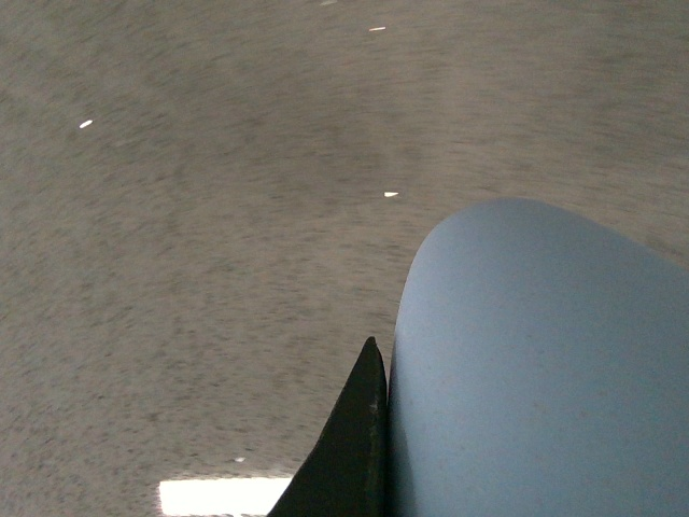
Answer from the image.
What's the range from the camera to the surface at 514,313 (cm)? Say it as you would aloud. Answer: Eight centimetres
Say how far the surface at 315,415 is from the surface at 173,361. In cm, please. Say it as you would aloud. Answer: Ten centimetres
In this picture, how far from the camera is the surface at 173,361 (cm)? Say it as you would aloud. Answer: Twenty-eight centimetres
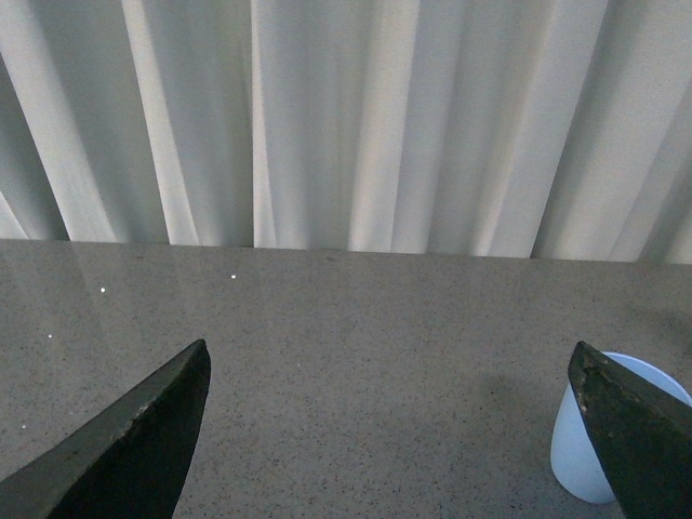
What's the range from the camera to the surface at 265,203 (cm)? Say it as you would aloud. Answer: Sixty-two centimetres
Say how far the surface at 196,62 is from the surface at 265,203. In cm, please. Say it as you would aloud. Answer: Twenty centimetres
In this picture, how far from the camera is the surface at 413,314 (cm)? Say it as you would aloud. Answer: Fifty-four centimetres
